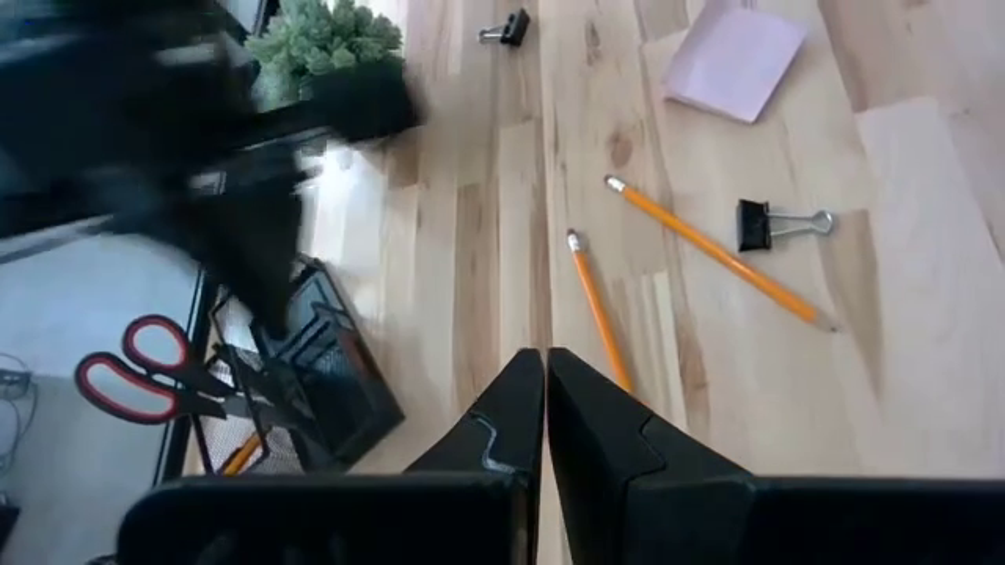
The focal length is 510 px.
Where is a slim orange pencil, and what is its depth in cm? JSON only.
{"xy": [765, 284], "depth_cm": 32.4}
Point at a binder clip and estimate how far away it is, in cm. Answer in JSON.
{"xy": [756, 234], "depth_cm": 33.4}
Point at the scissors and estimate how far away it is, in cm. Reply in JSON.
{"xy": [123, 391], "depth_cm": 35.0}
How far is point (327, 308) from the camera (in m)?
0.465
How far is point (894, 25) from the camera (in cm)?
34.1
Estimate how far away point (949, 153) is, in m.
0.303
